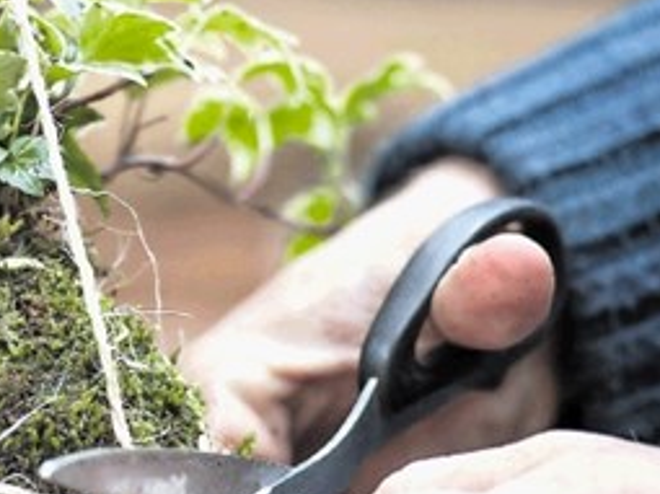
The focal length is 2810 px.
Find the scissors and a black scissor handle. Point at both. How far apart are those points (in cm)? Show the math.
Scissors: at (286, 484), depth ≈ 62.3 cm
Black scissor handle: at (412, 309), depth ≈ 65.0 cm
Offset in the image plane ≈ 5.1 cm
Depth offset = 65.0 - 62.3 = 2.7 cm
Distance = sqrt(offset in the image plane^2 + depth offset^2) = sqrt(5.1^2 + 2.7^2) = 5.8 cm
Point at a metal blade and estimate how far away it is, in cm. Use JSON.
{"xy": [164, 479], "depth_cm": 58.3}
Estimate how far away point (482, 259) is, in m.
0.663
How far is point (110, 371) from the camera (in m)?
0.583
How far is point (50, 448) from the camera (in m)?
0.582
